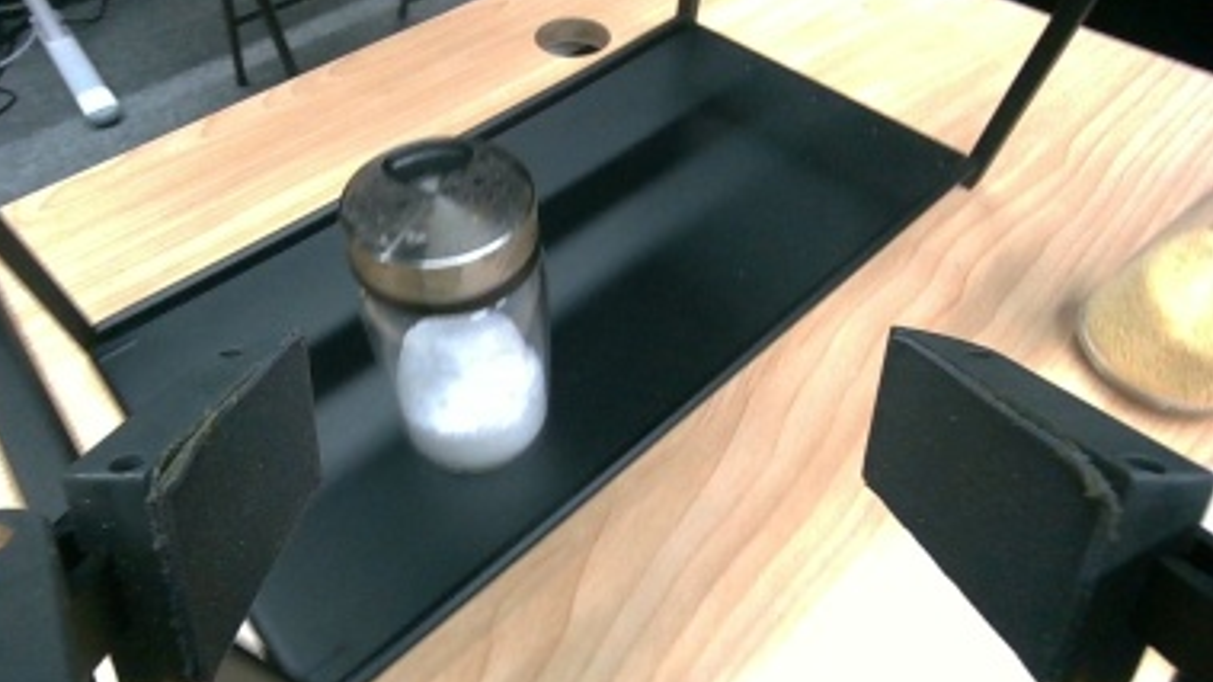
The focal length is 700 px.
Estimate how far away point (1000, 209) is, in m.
0.325
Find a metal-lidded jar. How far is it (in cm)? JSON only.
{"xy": [440, 200], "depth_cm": 18.9}
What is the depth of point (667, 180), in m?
0.336
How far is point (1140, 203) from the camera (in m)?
0.326
